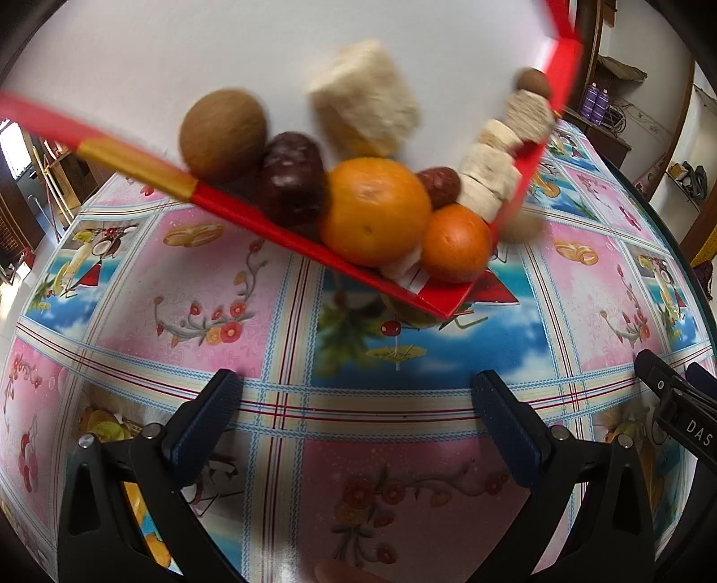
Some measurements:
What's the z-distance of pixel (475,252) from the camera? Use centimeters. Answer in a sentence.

In this image, the depth of pixel (475,252) is roughly 9.8 cm.

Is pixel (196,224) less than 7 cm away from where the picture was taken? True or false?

False.

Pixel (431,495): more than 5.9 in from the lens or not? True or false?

False.

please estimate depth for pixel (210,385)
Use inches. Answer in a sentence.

From the viewpoint of this photo, pixel (210,385) is 3.5 in away.

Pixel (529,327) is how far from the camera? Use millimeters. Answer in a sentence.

From the lens, pixel (529,327) is about 127 mm away.

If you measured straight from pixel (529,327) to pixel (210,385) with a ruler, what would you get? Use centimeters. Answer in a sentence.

Measured point to point, pixel (529,327) and pixel (210,385) are 15.3 cm apart.

